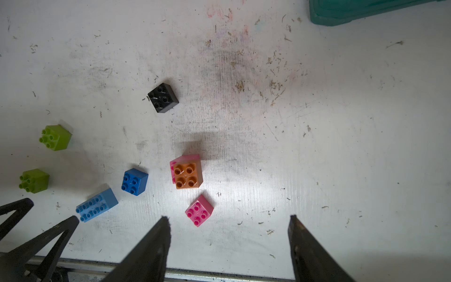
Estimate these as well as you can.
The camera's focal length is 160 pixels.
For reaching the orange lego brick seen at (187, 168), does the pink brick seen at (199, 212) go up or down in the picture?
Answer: up
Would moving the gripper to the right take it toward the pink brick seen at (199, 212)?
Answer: nope
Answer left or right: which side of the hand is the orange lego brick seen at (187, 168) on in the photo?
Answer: left
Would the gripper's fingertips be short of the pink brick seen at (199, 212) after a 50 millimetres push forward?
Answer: yep
